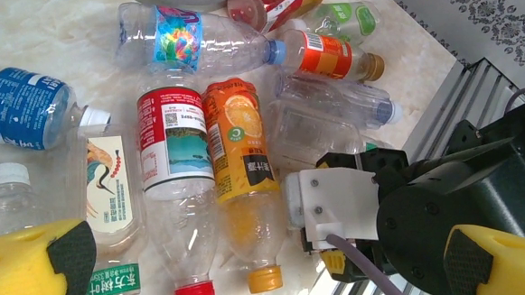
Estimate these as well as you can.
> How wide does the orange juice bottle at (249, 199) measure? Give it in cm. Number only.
5.4
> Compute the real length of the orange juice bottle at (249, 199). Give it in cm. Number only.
19.7
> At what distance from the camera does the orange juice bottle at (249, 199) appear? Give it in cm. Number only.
31.7
